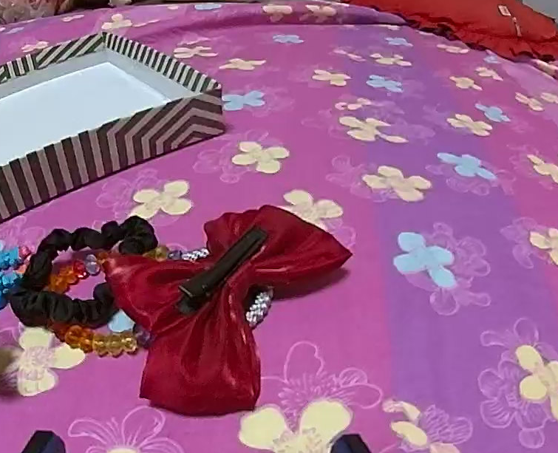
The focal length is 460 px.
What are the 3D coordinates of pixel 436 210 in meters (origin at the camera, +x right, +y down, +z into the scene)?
(0.098, -0.013, 0.270)

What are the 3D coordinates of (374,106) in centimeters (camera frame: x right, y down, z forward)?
(8.5, -10.6, 38.0)

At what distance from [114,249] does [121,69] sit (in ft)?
0.929

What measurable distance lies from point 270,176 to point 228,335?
135 mm

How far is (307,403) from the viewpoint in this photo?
16.5 centimetres

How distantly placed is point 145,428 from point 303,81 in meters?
0.343

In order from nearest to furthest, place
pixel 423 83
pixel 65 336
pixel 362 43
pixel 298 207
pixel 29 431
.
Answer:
pixel 29 431 < pixel 65 336 < pixel 298 207 < pixel 423 83 < pixel 362 43

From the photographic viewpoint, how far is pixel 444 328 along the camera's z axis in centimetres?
19.9

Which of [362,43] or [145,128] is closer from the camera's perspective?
[145,128]

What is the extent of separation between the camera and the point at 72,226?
9.33 inches

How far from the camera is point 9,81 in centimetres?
38.3

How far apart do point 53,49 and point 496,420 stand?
47.5 cm

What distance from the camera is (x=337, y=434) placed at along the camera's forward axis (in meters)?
0.156

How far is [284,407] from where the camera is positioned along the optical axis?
16.3 centimetres

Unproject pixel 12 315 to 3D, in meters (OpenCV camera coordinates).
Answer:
(-0.127, 0.039, 0.187)

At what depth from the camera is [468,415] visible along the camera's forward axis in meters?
0.165

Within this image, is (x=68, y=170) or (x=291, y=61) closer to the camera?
(x=68, y=170)

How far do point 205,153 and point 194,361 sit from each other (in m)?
0.175

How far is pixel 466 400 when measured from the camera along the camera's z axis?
170 millimetres

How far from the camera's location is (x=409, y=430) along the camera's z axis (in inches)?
6.24

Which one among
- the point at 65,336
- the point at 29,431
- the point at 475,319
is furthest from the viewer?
the point at 475,319

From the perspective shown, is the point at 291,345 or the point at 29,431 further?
the point at 291,345

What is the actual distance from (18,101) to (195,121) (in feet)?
0.697
